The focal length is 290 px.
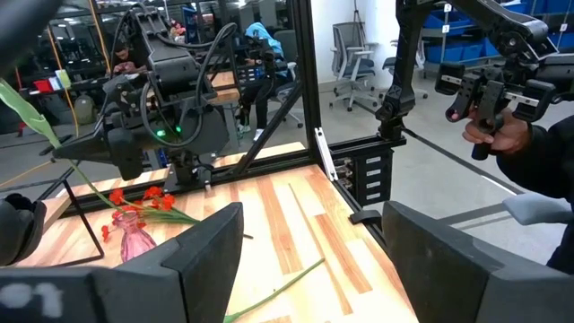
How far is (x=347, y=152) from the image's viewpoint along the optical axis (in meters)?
0.84

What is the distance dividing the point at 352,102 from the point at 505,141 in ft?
11.24

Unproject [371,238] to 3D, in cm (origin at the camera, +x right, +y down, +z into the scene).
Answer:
(15.3, 13.6, 53.5)

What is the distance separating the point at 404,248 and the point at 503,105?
456 mm

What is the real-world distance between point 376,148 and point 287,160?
26.2 cm

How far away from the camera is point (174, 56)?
0.43 meters

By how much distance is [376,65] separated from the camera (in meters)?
4.12

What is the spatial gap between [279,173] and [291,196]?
129 millimetres

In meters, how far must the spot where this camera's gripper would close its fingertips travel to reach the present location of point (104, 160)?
0.40

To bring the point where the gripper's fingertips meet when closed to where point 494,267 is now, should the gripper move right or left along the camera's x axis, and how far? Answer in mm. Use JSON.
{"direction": "right", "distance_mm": 32}

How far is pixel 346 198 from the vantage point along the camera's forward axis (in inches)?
25.96

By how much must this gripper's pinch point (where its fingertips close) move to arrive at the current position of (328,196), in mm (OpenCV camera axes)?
(83, 55, 570)

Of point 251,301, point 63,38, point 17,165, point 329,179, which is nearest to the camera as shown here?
point 251,301

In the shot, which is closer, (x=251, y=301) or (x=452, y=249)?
(x=452, y=249)

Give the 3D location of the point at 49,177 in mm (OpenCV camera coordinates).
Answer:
(-2484, 135, 2983)

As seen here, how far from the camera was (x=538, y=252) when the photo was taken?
1505mm

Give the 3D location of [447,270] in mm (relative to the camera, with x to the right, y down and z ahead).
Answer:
(38, 26, 70)

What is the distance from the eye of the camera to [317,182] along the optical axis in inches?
29.22

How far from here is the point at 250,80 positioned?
226.9cm

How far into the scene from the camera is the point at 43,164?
3.11 metres

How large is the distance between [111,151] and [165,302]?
1.259ft

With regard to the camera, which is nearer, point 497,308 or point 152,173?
point 497,308

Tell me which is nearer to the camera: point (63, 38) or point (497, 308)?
point (497, 308)

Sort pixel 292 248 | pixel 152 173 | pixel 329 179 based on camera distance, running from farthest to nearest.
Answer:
pixel 152 173
pixel 329 179
pixel 292 248

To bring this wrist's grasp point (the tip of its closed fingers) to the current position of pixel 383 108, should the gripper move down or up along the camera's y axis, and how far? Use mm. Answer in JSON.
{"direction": "up", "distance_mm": 182}

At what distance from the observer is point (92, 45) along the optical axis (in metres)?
3.79

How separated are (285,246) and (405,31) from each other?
58.4cm
